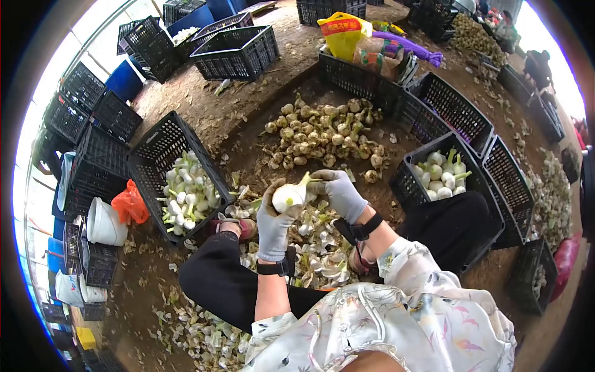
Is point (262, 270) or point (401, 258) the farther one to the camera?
point (262, 270)

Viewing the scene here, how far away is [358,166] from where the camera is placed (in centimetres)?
80.4

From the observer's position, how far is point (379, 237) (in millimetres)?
344

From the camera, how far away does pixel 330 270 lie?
622mm

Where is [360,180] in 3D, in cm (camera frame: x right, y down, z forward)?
(24.0, -6.1, 80.3)

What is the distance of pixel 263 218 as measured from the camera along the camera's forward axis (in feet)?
1.179

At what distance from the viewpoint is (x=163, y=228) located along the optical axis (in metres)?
0.568

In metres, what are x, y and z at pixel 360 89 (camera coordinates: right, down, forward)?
(0.276, -0.527, 0.829)

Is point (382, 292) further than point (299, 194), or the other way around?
point (299, 194)

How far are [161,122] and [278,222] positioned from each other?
609 mm

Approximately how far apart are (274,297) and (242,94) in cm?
93.6

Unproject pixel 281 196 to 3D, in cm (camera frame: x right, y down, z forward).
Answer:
(-4.7, 0.3, 36.8)

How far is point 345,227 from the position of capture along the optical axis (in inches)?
16.05

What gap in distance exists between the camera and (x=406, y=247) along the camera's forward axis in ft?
1.037

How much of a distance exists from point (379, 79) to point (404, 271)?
0.780 meters

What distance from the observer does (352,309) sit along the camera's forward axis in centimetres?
25.5

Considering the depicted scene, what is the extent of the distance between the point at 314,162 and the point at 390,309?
28.91 inches

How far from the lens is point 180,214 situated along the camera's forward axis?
612mm

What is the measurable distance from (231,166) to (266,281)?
66.2 cm

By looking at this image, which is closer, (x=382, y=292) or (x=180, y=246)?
(x=382, y=292)

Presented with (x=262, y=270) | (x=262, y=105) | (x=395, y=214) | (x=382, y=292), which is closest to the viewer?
(x=382, y=292)

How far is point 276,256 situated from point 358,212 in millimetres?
184

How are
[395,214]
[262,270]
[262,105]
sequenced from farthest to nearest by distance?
[262,105] → [395,214] → [262,270]
